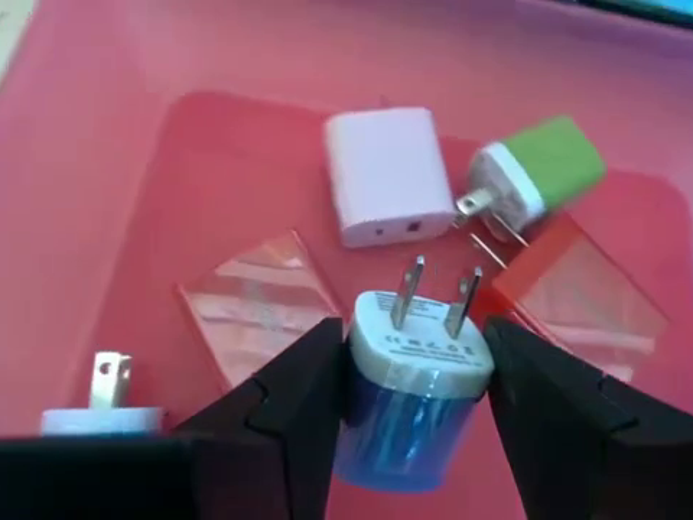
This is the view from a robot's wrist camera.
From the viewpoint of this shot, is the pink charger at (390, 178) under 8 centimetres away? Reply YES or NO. NO
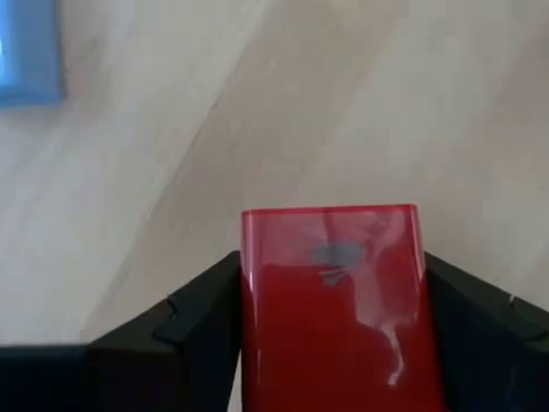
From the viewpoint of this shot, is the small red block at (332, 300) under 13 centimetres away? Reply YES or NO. YES
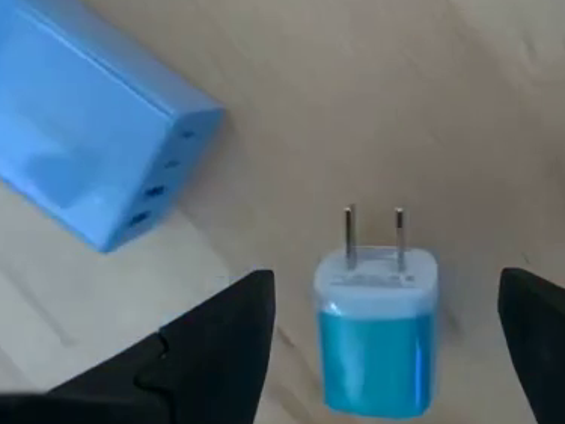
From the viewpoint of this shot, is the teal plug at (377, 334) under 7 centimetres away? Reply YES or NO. NO
